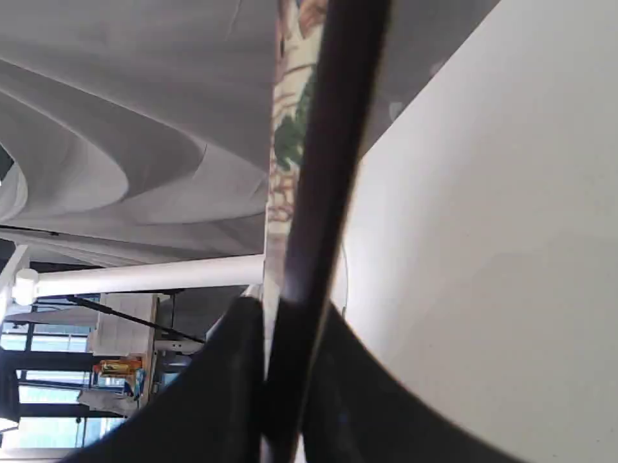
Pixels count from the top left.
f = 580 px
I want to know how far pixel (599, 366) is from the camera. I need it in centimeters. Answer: Roughly 30 centimeters from the viewpoint.
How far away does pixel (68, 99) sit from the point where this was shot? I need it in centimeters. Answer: It's about 182 centimeters away.
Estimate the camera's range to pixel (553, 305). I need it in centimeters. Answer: It's 33 centimeters away.
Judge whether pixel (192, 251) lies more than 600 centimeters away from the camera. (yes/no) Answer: no
